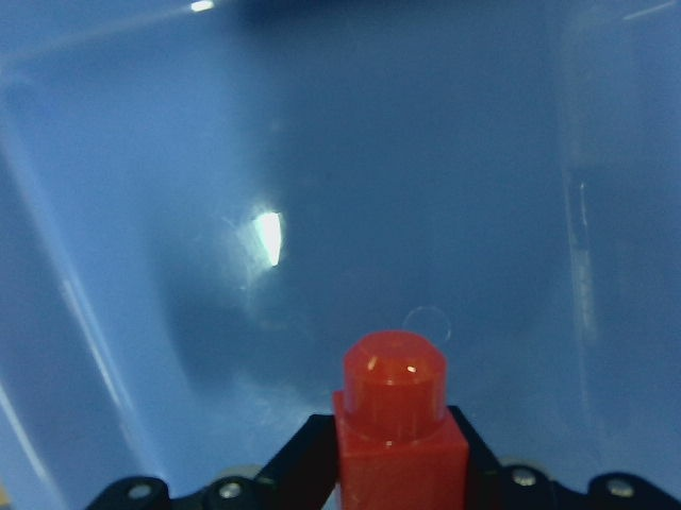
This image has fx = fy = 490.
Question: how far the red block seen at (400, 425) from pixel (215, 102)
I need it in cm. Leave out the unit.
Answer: 10.8

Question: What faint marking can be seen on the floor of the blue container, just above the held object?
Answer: A faint circle outline

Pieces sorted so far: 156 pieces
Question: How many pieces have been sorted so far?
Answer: 156 pieces

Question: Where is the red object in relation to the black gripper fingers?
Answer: The red object is between the two black gripper fingers.

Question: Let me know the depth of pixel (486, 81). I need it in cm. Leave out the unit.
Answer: 15.1

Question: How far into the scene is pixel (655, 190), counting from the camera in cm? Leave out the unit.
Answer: 15.9

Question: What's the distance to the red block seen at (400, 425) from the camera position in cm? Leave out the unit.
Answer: 11.4

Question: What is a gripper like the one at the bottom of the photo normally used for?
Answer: It is used for grasping and holding objects so they can be picked up and moved.

